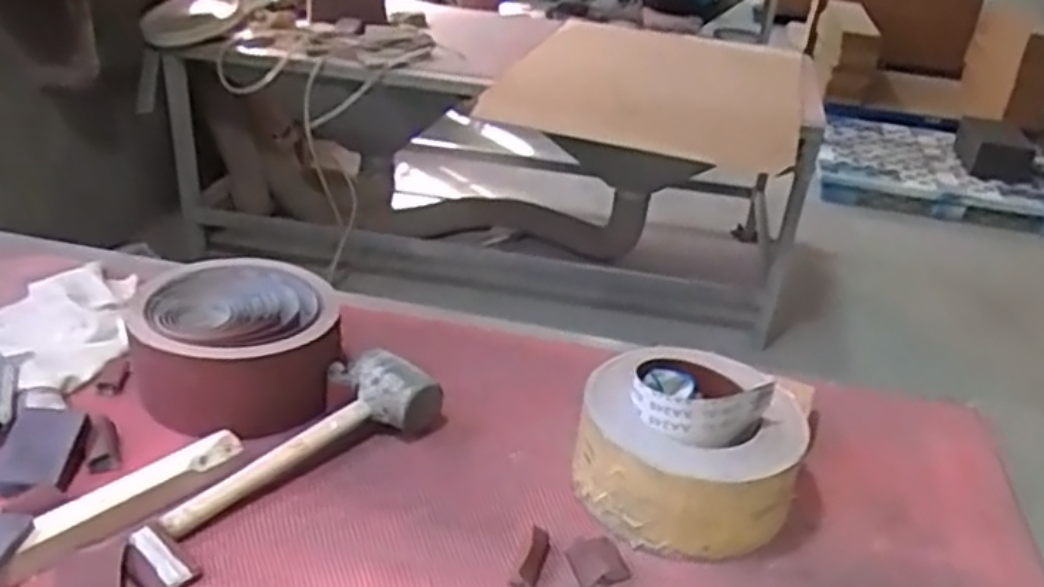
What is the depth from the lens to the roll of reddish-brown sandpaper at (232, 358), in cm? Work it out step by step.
Edges: (129, 347), (342, 347)
Actual size across the line of sight: about 27.8 cm
Size in the image = 342 - 129 = 213 px
Focal length: about 880 px
Depth = focal length * actual size / size in the image = 880 * 27.8 / 213 = 114.9 cm
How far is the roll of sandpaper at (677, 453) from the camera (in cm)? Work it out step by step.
Edges: (574, 447), (809, 447)
Actual size across the line of sight: about 28.1 cm
Size in the image = 809 - 574 = 235 px
Depth = focal length * actual size / size in the image = 880 * 28.1 / 235 = 105.2 cm
